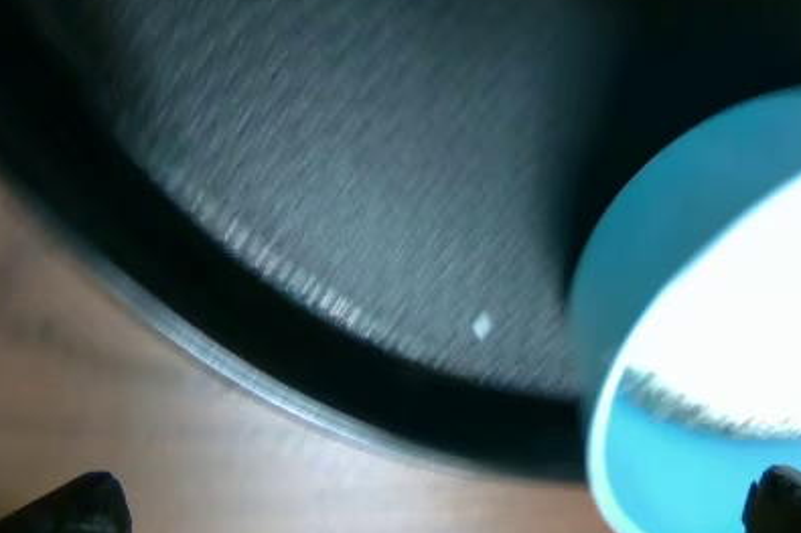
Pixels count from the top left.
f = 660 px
### gripper pushed 18 cm where it points... still short of the rice grain at pixel (x=481, y=327)? (Y/N)
N

### How far is the round black tray at pixel (x=293, y=146) from the end effector fingertips?
7.7 cm

### Which way is the rice grain at pixel (x=481, y=327) from the fingertips, left or right, and how far?
1.2 cm to the right

